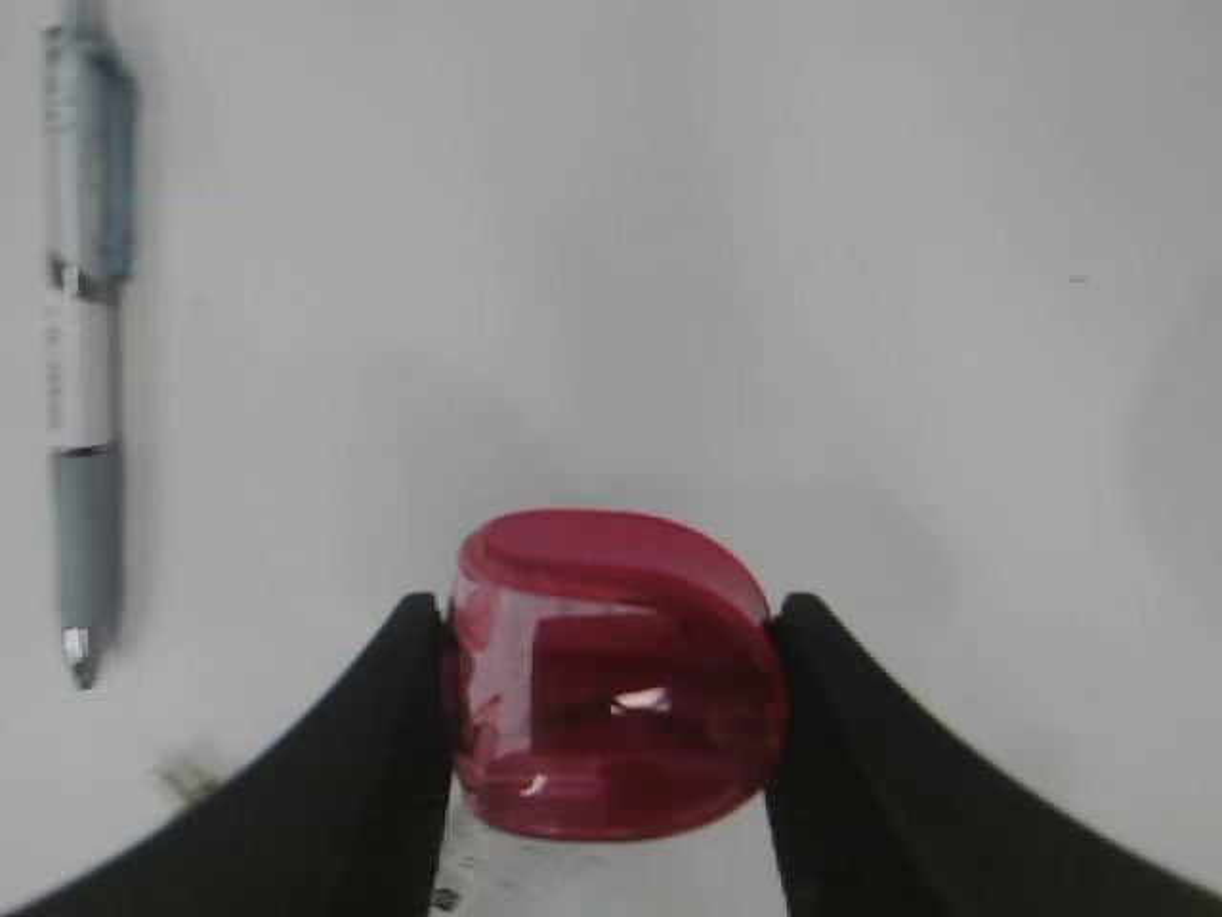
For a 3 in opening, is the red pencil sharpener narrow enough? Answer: yes
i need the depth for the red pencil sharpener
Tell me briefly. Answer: Looking through the camera, the red pencil sharpener is about 4.1 in away.
